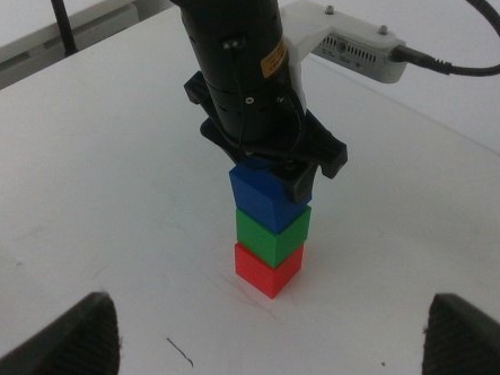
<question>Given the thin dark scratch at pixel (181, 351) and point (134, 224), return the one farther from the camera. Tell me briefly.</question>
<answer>Farther: point (134, 224)</answer>
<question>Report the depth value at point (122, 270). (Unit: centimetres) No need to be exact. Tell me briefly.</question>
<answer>54cm, roughly.</answer>
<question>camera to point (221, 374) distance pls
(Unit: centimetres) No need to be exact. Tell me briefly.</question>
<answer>Somewhere near 47cm.</answer>
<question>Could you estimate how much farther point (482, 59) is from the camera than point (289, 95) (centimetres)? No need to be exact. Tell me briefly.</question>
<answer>Around 31cm, I think.</answer>
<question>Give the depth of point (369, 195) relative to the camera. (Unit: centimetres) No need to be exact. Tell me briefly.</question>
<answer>Somewhere near 61cm.</answer>
